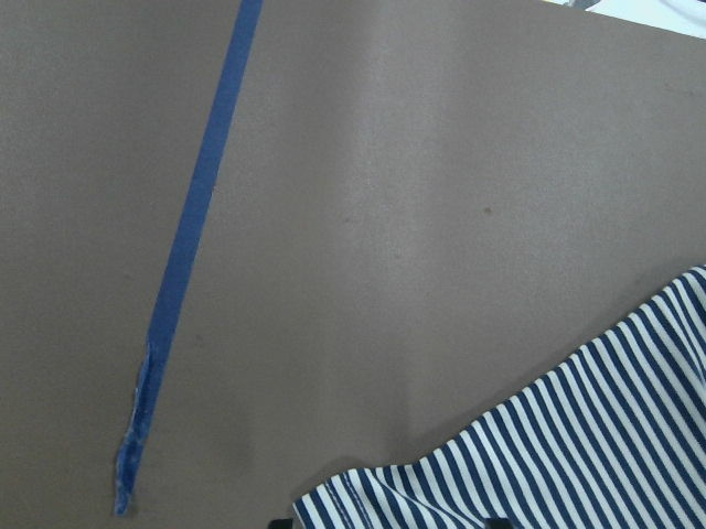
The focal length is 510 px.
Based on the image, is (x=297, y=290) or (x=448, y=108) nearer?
(x=297, y=290)

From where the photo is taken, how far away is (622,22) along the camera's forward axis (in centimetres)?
25.7

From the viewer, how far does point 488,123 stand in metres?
0.235

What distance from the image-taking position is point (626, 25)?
25.7 cm

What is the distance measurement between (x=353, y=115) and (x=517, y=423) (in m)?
0.147

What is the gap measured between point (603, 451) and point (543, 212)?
0.101 metres

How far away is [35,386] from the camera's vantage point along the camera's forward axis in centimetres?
18.8

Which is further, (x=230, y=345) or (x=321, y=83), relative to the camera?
(x=321, y=83)

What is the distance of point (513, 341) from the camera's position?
0.690 feet

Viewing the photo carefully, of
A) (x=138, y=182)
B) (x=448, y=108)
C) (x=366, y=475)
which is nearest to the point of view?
(x=366, y=475)

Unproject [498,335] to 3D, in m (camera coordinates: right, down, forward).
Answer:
(0.059, 0.028, 0.210)

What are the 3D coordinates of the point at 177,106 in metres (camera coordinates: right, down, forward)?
(-0.076, -0.070, 0.222)

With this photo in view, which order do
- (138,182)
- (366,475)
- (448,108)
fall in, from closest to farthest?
(366,475) < (138,182) < (448,108)

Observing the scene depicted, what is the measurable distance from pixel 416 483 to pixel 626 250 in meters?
0.135

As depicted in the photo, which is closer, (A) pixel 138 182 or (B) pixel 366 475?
(B) pixel 366 475

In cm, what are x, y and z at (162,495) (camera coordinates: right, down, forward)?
(-6.8, 8.2, 18.3)

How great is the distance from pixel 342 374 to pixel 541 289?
0.299 feet

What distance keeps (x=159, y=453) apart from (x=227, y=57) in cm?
16.8

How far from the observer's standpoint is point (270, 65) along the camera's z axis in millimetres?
231

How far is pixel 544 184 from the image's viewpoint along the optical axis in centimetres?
23.0

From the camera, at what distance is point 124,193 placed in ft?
0.689

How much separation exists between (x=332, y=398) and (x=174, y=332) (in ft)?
0.216

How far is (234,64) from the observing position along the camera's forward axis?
22.9 centimetres
